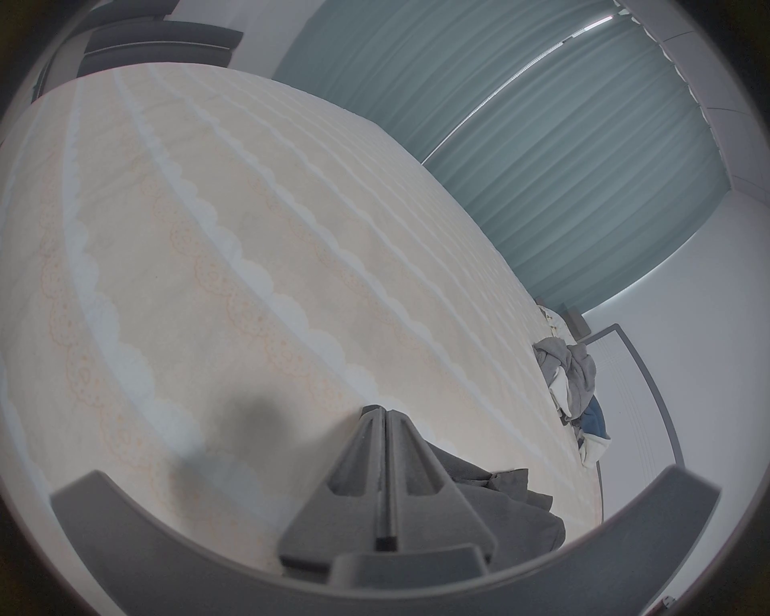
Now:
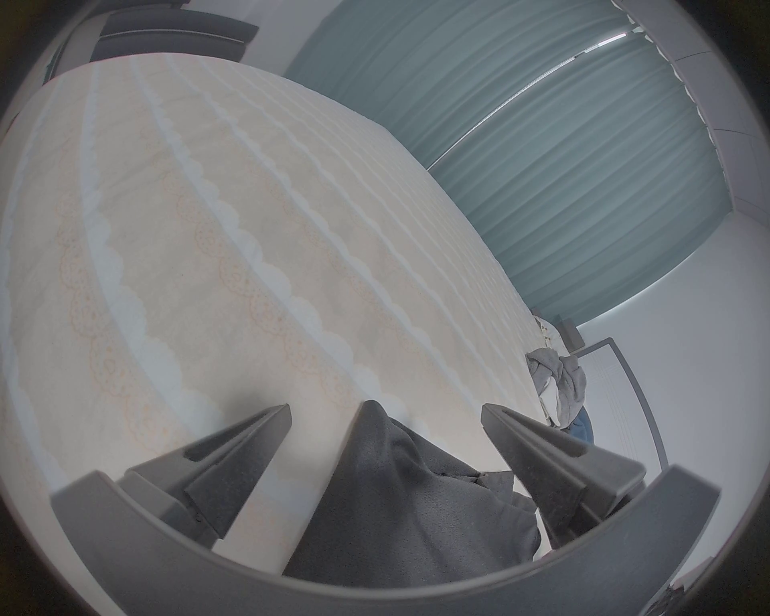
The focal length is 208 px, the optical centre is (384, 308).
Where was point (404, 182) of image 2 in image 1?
[398, 174]
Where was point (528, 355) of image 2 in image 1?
[535, 345]
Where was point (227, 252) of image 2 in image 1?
[204, 251]
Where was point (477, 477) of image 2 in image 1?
[488, 479]
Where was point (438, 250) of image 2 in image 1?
[436, 241]
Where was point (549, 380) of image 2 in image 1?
[558, 370]
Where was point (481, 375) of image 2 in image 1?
[488, 369]
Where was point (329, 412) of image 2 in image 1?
[318, 419]
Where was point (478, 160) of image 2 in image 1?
[473, 150]
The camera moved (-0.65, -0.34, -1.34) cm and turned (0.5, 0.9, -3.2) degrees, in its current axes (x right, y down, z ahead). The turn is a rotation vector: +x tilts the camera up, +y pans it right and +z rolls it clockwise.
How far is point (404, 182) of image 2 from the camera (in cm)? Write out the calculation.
Match in image 1: (398, 174)
Lens distortion: too large to triangulate
Depth ≈ 46.7 cm
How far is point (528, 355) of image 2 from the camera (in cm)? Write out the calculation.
Match in image 1: (535, 345)
Lens distortion: too large to triangulate
Depth ≈ 49.6 cm
